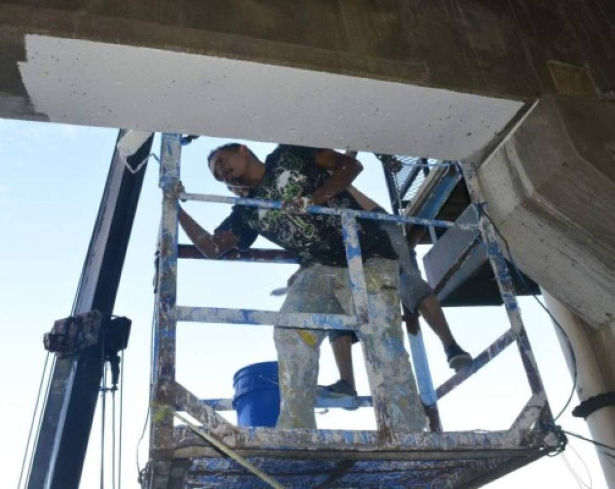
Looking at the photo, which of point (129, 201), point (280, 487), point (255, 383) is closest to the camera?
point (280, 487)

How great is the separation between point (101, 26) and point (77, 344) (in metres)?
2.37

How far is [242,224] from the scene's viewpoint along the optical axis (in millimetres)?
4340

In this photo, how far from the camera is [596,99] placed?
164 inches

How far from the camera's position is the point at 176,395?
2.95 m

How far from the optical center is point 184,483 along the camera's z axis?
3.32 meters

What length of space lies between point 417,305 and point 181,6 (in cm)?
235

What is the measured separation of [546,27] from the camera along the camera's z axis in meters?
4.41

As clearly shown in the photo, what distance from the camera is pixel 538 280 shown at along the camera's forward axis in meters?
4.41

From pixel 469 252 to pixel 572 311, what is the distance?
82 centimetres

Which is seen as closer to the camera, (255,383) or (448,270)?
(255,383)

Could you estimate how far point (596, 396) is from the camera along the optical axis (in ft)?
15.7

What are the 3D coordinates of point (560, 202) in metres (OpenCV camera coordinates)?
(1.43, -0.24, 3.79)

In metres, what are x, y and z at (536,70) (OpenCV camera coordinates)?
(1.42, -1.08, 4.15)

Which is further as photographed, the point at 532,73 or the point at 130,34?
the point at 532,73

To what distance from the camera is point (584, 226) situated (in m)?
3.85

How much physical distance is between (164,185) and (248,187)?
2.76ft

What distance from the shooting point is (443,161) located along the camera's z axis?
16.0 ft

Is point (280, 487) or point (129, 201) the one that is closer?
point (280, 487)

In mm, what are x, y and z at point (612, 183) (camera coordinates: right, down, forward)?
(1662, -331, 3654)

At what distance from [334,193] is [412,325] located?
131 centimetres

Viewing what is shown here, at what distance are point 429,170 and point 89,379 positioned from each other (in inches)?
134

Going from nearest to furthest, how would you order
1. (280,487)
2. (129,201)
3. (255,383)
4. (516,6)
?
1. (280,487)
2. (255,383)
3. (516,6)
4. (129,201)
